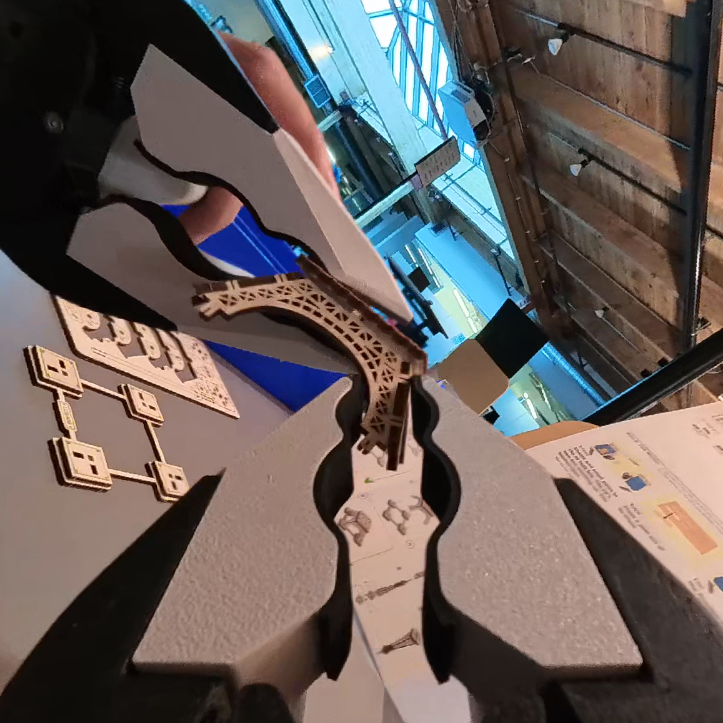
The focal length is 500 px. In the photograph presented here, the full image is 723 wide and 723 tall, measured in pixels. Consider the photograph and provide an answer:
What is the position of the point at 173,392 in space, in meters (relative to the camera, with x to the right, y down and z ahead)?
(-0.136, 0.027, 0.372)

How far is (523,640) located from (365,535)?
0.399 meters

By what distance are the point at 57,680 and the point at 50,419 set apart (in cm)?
22.0

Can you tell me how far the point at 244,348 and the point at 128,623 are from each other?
0.360 ft

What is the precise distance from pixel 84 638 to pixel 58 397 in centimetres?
22.8

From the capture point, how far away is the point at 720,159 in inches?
146.82

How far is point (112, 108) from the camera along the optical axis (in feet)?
0.542

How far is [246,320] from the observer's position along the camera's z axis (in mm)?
160

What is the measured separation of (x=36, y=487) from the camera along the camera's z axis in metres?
0.213

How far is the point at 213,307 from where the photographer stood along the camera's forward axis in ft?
0.496

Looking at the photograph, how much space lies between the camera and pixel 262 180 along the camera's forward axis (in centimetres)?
15.2

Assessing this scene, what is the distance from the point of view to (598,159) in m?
5.179

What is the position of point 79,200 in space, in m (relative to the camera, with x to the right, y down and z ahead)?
(-0.088, -0.048, 0.170)

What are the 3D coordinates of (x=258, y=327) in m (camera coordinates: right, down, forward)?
(-0.032, -0.009, 0.161)

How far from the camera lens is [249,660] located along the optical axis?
6.0cm

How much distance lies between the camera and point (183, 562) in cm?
7.5
